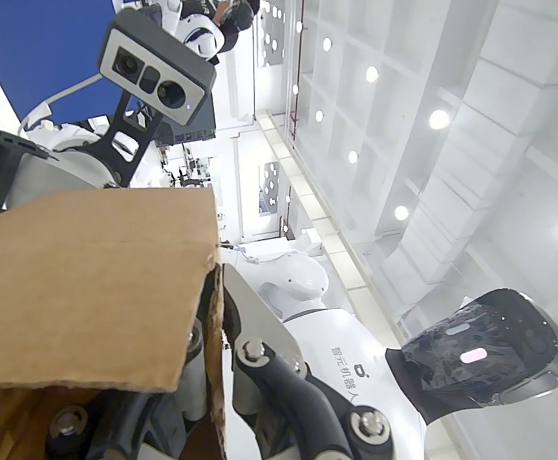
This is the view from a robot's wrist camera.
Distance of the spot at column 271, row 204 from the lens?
23.3 feet

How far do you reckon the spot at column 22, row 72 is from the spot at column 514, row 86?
13.1 feet

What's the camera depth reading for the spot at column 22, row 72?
3.8 feet

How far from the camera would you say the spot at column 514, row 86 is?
11.1 feet

